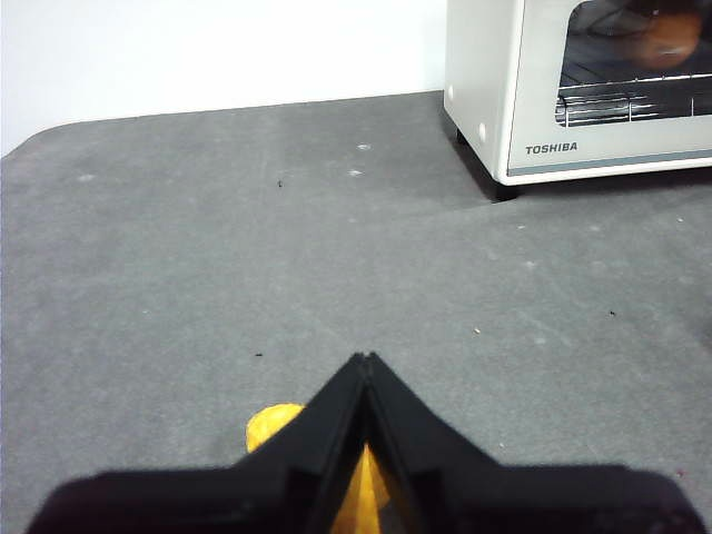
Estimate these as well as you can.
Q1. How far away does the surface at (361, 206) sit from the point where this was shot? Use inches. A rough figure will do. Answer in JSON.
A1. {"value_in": 18}

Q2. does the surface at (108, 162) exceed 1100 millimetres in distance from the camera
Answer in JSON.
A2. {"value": false}

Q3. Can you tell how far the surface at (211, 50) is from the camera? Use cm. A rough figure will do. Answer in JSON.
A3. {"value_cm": 68}

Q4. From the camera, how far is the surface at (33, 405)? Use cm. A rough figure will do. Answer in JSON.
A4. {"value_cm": 28}

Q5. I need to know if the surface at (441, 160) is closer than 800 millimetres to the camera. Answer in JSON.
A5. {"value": true}

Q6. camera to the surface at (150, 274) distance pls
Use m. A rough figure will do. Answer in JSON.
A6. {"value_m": 0.38}

